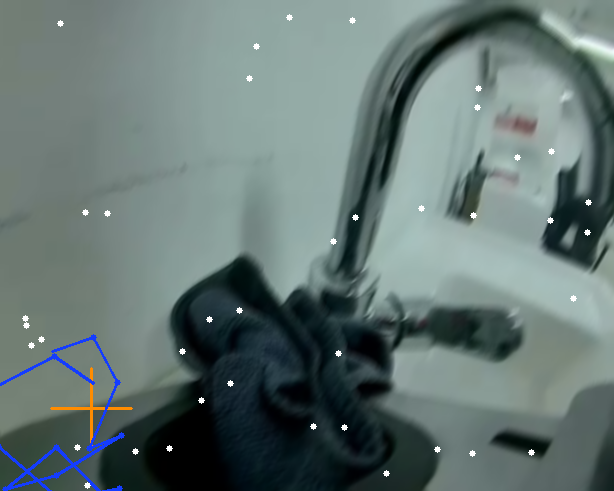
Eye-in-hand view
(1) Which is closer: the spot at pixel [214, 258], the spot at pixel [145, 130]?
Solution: The spot at pixel [145, 130]
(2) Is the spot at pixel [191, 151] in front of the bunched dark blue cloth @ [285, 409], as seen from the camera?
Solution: Nope
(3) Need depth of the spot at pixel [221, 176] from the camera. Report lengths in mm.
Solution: 122 millimetres
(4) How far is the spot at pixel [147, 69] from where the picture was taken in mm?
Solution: 72 millimetres
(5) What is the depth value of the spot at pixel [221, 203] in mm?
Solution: 128 millimetres
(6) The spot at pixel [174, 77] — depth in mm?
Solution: 83 millimetres
